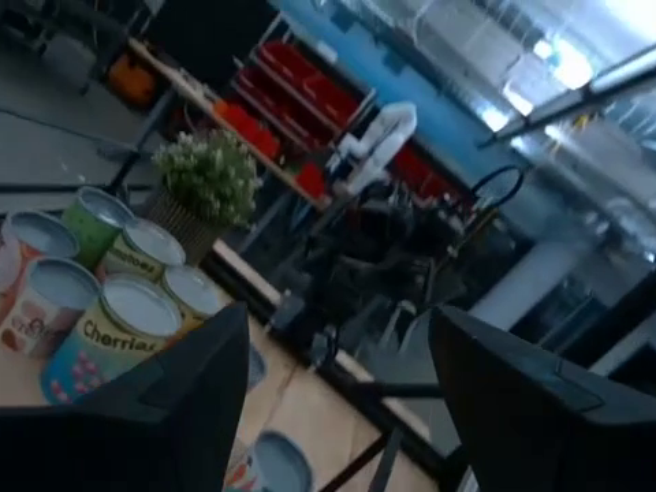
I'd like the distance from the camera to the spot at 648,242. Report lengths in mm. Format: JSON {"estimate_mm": 4206}
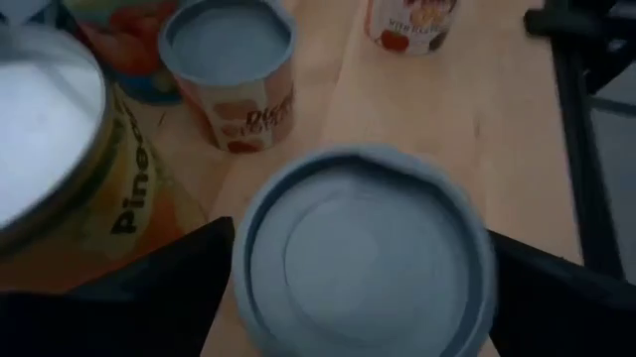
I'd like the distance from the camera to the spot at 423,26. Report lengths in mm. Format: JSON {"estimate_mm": 211}
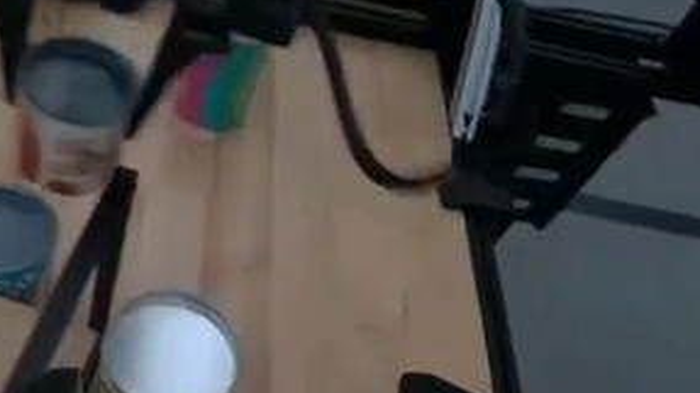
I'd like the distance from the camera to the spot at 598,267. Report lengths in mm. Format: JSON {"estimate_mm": 1962}
